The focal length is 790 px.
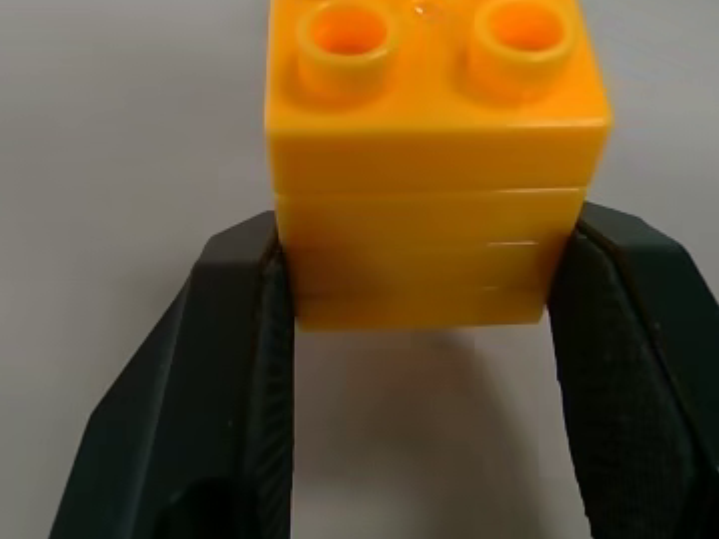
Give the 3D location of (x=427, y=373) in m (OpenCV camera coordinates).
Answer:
(0.009, 0.013, 0.102)

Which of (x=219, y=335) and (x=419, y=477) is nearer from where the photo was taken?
(x=219, y=335)

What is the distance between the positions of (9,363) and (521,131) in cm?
7.7

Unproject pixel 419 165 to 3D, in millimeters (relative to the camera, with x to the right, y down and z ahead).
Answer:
(6, -10, 78)

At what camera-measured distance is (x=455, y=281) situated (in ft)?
0.304

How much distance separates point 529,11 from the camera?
0.076m

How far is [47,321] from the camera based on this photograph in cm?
11.3

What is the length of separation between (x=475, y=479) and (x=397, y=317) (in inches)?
0.84

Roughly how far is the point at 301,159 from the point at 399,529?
0.045 meters

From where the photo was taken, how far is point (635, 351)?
2.78 inches

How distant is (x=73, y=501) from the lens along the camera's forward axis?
0.063 m

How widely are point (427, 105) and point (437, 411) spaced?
0.042 metres

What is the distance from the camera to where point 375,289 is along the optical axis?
0.307ft

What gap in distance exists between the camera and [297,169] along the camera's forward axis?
0.078 m

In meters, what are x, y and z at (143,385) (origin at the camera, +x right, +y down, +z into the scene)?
(-0.019, 0.010, 0.071)

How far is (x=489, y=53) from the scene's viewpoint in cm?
7.2

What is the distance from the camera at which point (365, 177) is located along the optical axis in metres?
0.079

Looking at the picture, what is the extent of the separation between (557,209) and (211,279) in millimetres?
36

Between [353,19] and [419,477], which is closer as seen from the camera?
[353,19]

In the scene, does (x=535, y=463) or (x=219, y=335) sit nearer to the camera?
(x=219, y=335)

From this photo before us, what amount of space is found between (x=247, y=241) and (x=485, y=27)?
0.114 ft
